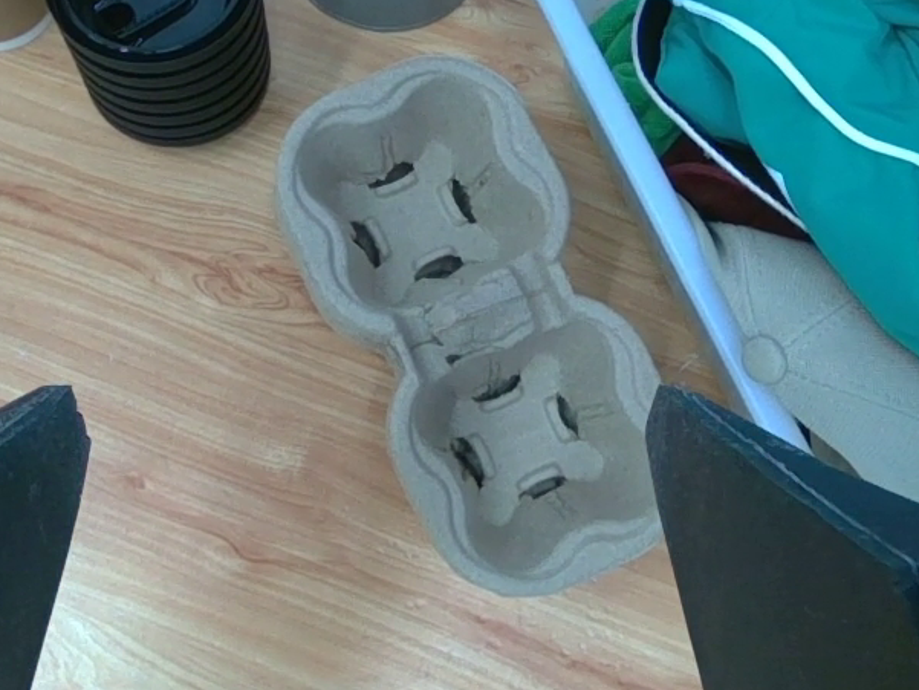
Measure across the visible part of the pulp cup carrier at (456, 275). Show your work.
Physical span ≈ 21.3 cm
Endpoints: (364, 80), (599, 575)
Apparent span = sqrt((599 - 364)^2 + (575 - 80)^2) = 548 px
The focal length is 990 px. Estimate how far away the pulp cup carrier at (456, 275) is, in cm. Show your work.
Distance = focal length * physical span / apparent span = 990 * 21.3 / 548 = 38.5 cm
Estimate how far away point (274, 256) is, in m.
0.476
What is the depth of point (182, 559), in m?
0.434
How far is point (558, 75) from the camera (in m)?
0.510
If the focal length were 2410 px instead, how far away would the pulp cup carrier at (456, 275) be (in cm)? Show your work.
Distance = focal length * physical span / apparent span = 2410 * 21.3 / 548 = 93.7 cm
